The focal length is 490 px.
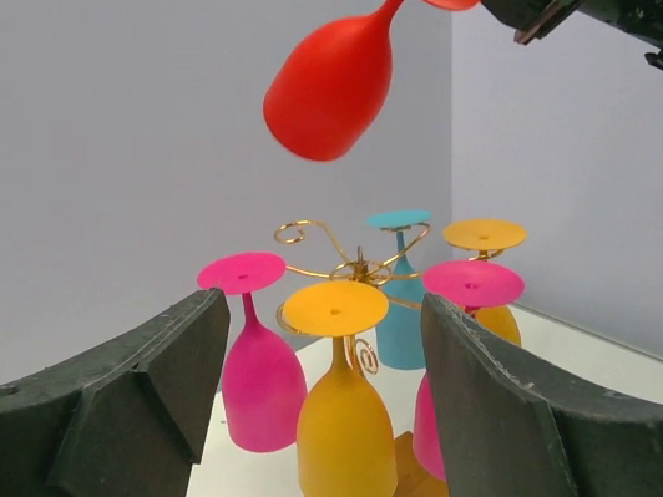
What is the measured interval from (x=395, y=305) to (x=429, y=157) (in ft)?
1.814

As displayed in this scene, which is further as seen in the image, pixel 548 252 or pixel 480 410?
pixel 548 252

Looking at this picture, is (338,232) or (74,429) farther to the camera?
(338,232)

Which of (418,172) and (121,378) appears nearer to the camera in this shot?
(121,378)

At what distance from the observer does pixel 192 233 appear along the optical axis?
0.745 metres

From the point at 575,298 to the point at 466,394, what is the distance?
943mm

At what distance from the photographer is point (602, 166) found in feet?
2.645

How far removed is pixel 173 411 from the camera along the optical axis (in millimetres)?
104

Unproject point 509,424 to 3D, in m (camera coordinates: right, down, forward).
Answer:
(0.026, 0.025, 0.070)

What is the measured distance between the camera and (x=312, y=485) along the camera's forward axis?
0.386 m

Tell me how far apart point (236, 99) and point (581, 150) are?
583mm

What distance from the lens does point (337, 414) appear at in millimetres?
362

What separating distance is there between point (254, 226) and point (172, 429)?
712 mm

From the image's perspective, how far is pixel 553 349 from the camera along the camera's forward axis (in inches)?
32.34

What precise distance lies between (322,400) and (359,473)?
0.062 metres

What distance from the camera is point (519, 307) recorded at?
3.190ft

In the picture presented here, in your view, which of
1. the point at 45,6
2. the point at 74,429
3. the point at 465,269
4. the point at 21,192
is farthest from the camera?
the point at 21,192

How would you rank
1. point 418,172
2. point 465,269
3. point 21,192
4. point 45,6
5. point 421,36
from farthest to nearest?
point 418,172 > point 421,36 > point 21,192 > point 45,6 > point 465,269

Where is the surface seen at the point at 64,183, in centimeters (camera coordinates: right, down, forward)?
(-33.9, -8.2, 61.6)

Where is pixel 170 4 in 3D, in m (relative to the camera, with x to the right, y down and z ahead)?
(-0.210, -0.318, 0.629)

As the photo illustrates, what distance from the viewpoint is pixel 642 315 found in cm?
83.1

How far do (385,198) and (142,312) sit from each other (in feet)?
1.637

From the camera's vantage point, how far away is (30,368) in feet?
2.153
